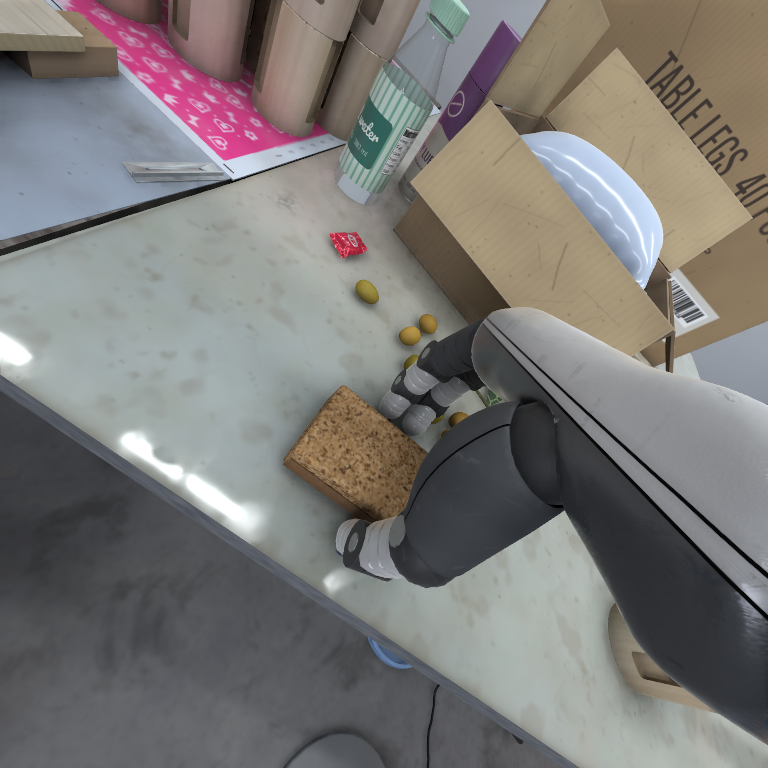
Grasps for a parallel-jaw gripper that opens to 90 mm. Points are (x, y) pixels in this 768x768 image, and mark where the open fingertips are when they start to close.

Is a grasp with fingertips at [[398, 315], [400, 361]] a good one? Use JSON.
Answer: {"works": false, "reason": "blocked"}

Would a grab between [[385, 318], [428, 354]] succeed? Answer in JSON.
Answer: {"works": true}

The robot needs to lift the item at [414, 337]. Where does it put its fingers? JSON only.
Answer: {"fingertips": [[379, 319], [430, 358]]}

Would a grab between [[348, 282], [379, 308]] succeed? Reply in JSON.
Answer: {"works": true}

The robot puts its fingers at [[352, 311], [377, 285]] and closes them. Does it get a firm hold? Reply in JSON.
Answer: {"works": true}

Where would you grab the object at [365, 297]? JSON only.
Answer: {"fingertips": [[350, 280], [376, 311]]}

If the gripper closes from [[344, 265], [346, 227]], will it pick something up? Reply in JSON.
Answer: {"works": false, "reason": "slips"}

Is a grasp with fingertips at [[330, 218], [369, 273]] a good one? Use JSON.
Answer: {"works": true}

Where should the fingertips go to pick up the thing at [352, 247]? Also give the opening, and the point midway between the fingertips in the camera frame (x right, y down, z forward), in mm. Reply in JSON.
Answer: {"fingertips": [[333, 224], [360, 270]], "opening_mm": 59, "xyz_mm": [-38, -142, 338]}

